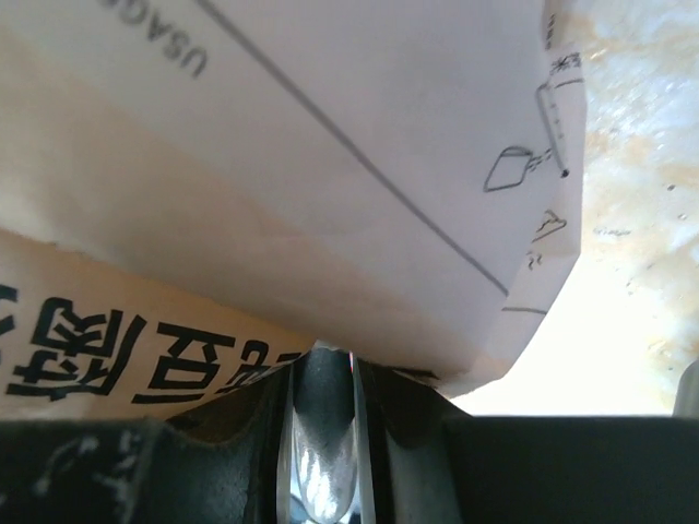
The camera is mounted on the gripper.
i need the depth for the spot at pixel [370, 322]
9.7 cm

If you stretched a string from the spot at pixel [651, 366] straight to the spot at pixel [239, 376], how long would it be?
20.1 cm

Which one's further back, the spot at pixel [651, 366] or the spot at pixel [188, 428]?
the spot at pixel [651, 366]

